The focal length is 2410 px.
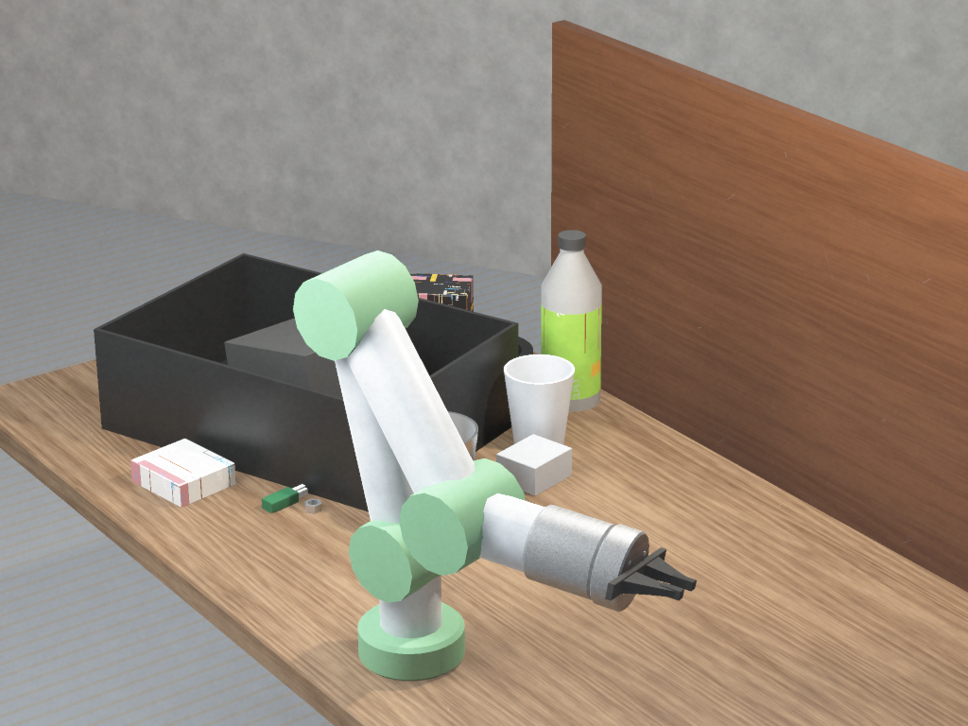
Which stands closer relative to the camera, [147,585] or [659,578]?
[659,578]

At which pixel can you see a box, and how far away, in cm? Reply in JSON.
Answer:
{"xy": [537, 463], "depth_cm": 250.6}

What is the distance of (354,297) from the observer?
2.072 metres

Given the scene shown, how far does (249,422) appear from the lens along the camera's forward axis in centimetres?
253.2

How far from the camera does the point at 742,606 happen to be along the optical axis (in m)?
2.303

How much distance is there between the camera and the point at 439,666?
2.184 metres

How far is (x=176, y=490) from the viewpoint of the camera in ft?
8.167

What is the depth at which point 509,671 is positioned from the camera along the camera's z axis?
2200 millimetres

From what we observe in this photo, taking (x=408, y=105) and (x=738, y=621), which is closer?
(x=738, y=621)

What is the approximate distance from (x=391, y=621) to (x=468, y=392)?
1.421 feet

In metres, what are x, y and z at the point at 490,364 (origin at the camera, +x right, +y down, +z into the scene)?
(0.007, 0.002, 2.589)

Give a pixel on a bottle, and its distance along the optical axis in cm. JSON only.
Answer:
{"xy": [574, 318], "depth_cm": 264.6}

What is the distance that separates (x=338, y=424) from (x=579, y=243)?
0.360m

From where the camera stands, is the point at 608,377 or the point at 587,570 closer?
the point at 587,570

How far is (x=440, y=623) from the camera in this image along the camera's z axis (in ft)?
7.227

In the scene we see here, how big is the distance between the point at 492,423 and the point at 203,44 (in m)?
2.901

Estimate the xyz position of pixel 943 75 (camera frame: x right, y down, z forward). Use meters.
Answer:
(0.893, -0.559, 4.687)

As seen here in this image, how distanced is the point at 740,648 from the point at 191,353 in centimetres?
82.5

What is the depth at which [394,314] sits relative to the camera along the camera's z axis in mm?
2101
